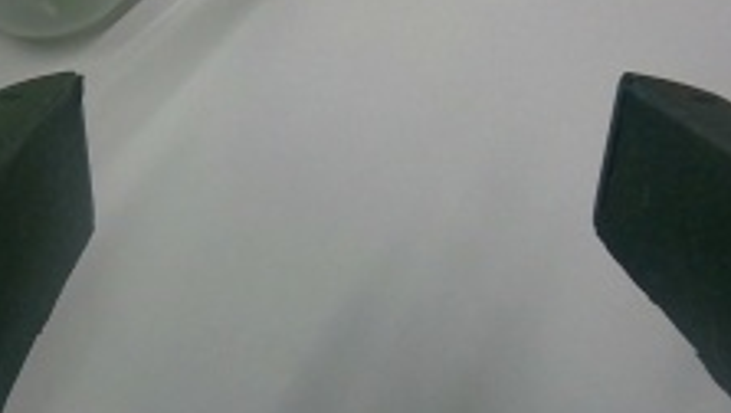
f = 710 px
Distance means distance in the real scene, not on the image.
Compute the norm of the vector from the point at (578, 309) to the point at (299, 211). 0.062m.
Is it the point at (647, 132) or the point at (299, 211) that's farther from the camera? The point at (299, 211).
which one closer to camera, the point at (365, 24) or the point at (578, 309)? The point at (578, 309).
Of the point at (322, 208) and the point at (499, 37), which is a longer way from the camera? The point at (499, 37).
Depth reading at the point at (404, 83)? 0.184m.
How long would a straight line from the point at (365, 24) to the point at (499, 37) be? 0.037m.
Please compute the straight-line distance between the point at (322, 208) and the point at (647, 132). 0.085m.
